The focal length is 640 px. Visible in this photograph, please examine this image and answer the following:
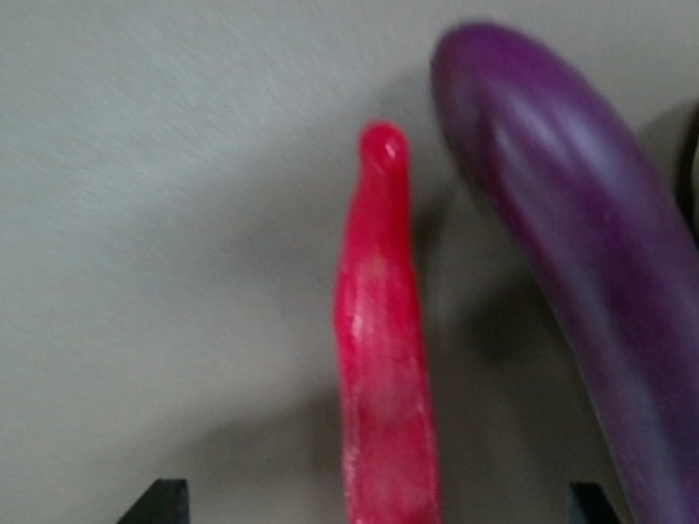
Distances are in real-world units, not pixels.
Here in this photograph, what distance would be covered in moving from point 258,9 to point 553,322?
0.12 m

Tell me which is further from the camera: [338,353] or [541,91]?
[338,353]

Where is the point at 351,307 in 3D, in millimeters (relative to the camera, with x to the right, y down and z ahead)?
(1, 11, 163)

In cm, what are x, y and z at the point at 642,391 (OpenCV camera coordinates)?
(7.6, 3.4, 15.8)

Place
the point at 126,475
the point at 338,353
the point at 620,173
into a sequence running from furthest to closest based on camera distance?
the point at 126,475 → the point at 338,353 → the point at 620,173

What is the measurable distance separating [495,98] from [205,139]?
0.08 m

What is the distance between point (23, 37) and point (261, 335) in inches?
3.90

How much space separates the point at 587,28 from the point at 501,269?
0.07 metres

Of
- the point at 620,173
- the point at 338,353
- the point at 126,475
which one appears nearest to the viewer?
the point at 620,173

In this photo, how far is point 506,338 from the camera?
0.623ft

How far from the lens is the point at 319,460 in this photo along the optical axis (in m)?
0.19

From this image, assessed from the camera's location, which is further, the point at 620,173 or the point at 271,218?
the point at 271,218

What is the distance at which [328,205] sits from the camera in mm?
181

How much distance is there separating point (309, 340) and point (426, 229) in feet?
0.15

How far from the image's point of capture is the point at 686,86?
178mm

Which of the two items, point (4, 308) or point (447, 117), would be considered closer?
point (447, 117)

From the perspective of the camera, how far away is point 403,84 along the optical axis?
0.18 metres

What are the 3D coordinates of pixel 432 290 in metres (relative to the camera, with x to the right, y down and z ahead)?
(0.025, 0.008, 0.186)

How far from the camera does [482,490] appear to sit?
198mm

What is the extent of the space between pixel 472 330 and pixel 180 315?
3.30 inches

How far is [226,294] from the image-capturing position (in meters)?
0.18

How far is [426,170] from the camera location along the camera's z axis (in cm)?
18.0

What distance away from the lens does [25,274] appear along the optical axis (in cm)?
18.3
